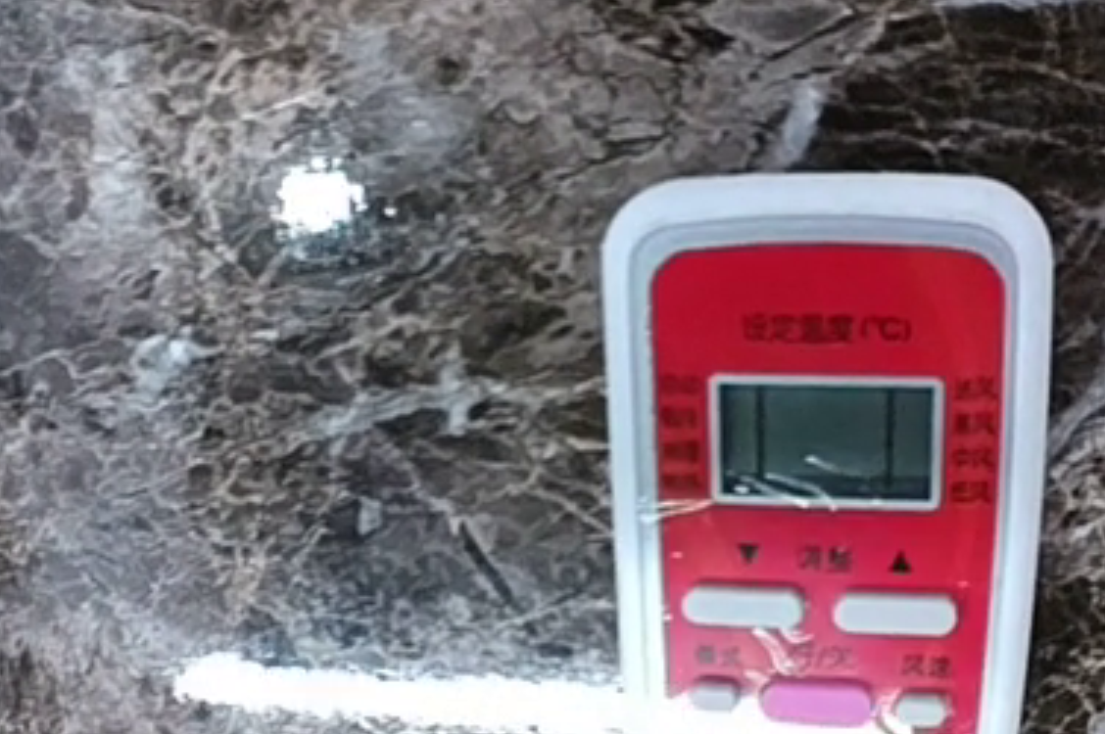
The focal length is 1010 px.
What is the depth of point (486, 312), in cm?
14.2
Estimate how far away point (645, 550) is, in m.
0.127
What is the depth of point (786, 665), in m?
0.125
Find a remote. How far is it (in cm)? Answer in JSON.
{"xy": [827, 339], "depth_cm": 11.5}
